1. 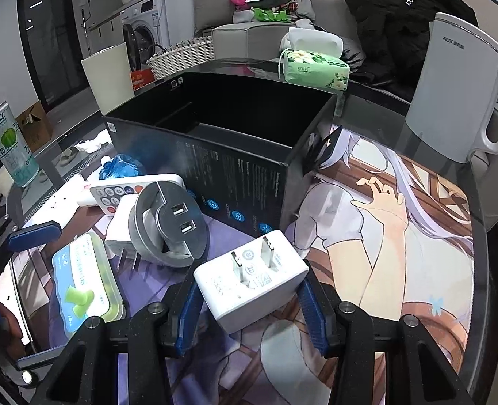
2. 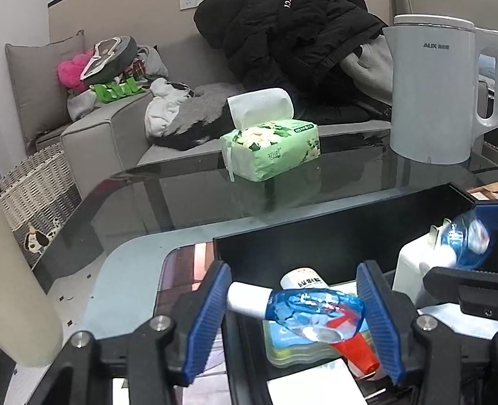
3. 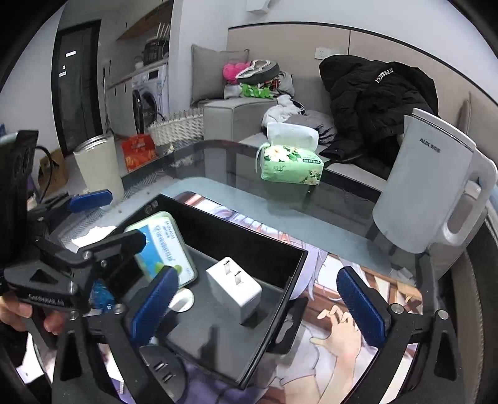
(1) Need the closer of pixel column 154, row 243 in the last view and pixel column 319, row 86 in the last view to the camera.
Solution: pixel column 154, row 243 in the last view
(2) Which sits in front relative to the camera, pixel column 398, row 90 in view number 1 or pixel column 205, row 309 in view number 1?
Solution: pixel column 205, row 309 in view number 1
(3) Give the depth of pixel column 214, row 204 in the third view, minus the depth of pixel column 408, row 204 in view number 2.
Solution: 140 mm
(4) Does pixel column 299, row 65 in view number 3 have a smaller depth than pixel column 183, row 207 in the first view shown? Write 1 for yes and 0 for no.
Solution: 0
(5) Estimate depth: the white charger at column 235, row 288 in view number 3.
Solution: roughly 142 mm
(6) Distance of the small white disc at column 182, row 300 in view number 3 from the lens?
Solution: roughly 175 mm
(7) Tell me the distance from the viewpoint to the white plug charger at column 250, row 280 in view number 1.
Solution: roughly 83 mm
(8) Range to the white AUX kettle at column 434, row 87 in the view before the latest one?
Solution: roughly 317 mm
